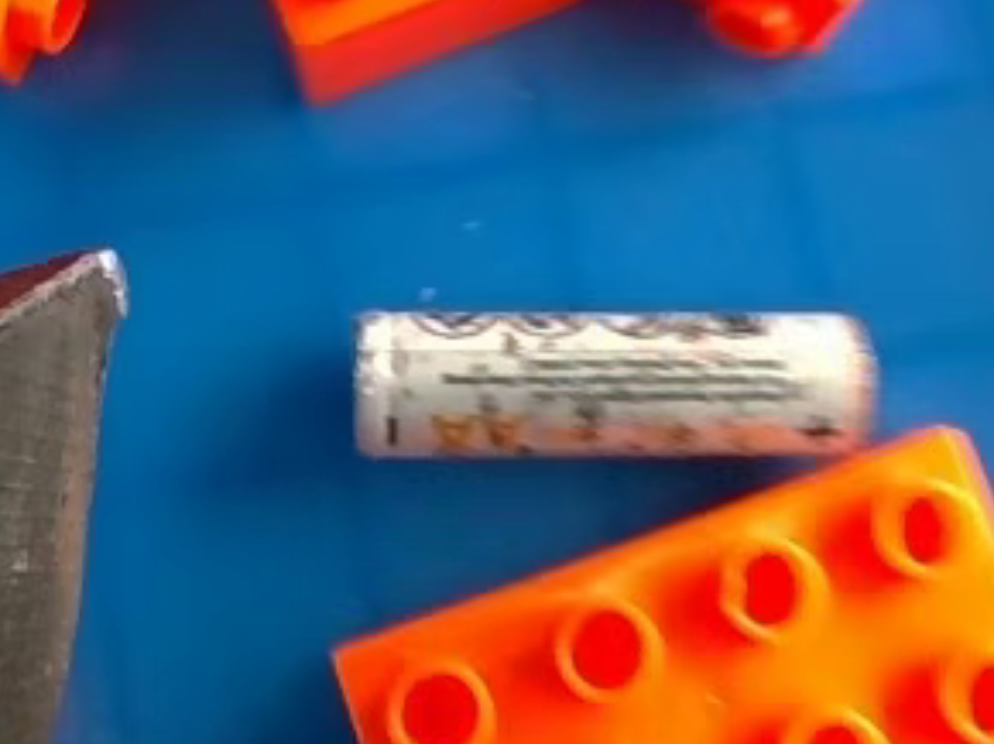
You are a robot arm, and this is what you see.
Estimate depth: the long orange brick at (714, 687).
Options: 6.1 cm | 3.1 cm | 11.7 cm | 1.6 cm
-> 11.7 cm
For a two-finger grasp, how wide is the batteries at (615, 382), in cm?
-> 1.3 cm
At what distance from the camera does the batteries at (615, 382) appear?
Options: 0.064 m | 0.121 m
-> 0.121 m
